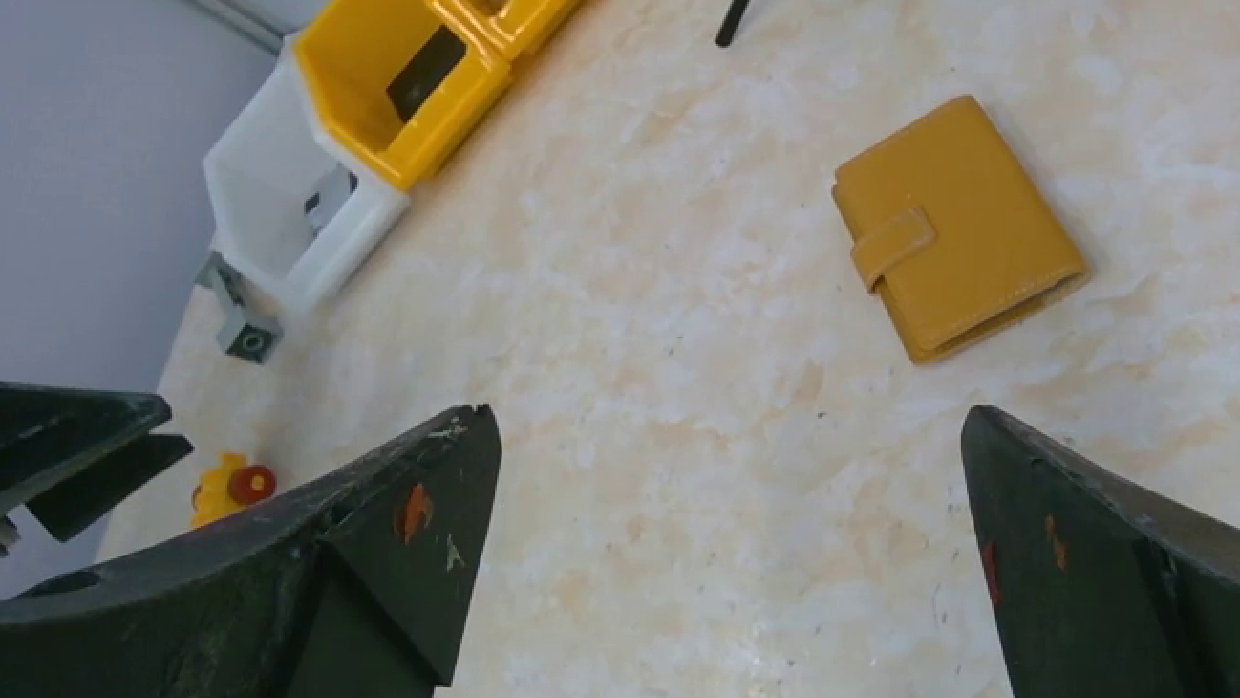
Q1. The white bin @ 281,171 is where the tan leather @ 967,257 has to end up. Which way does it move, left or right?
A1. Left.

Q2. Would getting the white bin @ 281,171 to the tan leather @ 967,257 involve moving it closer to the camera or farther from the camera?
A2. Closer.

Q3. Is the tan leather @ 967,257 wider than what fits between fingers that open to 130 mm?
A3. No.

